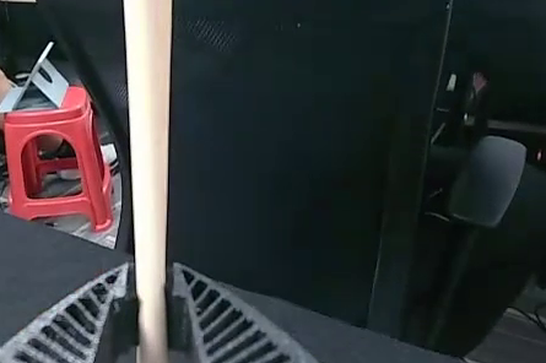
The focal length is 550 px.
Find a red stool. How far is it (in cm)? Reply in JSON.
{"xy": [69, 122], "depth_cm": 154.0}
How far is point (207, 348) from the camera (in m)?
0.102
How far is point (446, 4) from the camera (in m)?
0.392
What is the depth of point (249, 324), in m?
0.108
